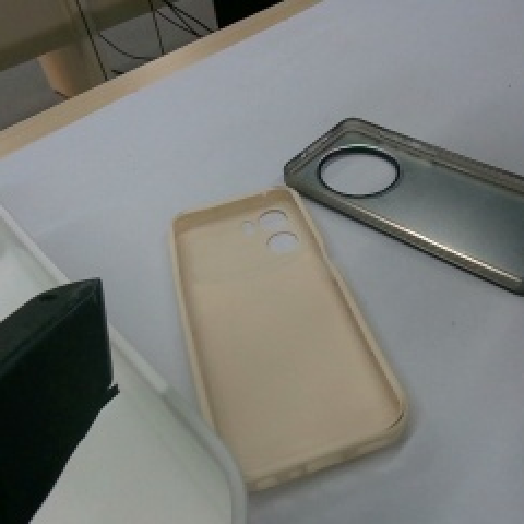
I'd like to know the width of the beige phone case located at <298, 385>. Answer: 8.4 cm
